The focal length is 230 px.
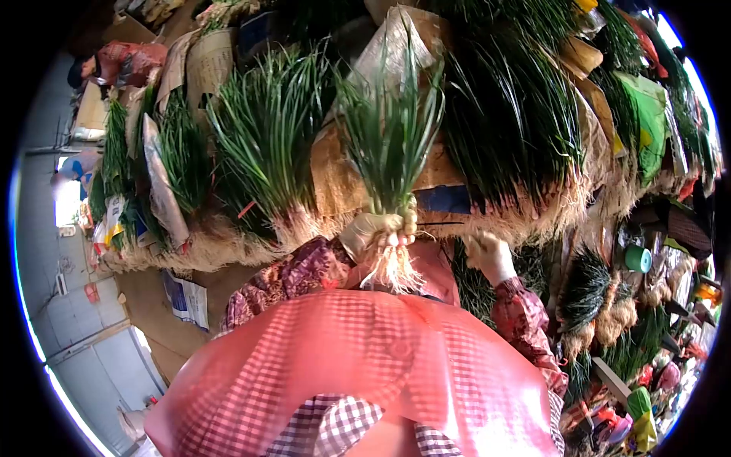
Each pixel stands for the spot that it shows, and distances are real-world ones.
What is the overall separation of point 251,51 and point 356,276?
0.75 meters

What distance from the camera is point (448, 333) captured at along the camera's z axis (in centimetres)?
22.2

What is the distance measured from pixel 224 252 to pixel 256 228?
334mm

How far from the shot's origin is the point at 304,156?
0.47m

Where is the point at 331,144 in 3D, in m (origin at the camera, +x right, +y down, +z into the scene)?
(-0.095, -0.184, 0.491)

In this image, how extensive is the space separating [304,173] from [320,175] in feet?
0.13

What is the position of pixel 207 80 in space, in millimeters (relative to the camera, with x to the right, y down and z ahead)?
(-583, -515, 541)

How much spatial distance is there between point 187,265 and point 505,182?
4.334 ft

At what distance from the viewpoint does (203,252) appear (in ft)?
2.41

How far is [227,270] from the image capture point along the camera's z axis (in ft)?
4.84

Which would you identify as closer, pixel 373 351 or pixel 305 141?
pixel 373 351

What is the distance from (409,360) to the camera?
0.18 m

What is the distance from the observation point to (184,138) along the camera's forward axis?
23.52 inches

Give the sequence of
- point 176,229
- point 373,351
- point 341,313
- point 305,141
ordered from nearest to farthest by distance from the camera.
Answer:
point 373,351
point 341,313
point 305,141
point 176,229

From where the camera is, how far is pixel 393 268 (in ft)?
1.13

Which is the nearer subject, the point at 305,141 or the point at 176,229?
the point at 305,141

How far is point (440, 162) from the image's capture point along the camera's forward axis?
51.7 cm

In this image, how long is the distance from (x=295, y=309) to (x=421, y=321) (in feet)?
0.46

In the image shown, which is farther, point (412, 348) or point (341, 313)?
point (341, 313)

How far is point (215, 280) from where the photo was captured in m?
1.54

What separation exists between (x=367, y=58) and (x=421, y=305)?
513mm

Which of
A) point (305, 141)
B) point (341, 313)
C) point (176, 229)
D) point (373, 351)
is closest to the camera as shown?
point (373, 351)

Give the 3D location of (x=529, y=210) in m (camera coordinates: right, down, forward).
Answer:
(0.366, -0.041, 0.460)
